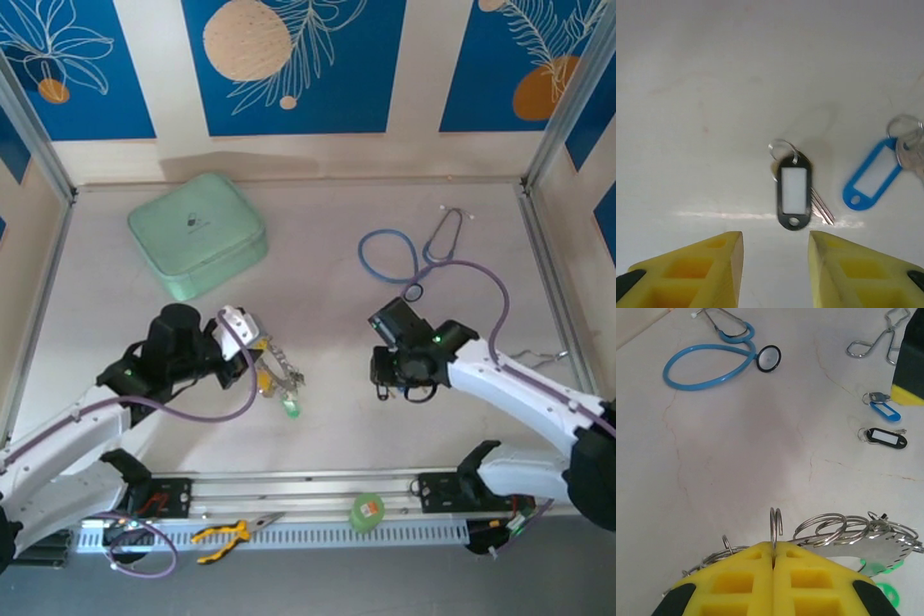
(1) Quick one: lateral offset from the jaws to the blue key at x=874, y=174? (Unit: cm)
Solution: I'd say 5.8 cm right.
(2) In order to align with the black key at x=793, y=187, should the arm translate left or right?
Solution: Going by the photo, right.
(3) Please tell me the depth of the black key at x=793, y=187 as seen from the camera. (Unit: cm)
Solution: About 15.7 cm from the camera.
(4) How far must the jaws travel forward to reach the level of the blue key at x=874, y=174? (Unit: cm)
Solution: That'd be 5.7 cm.
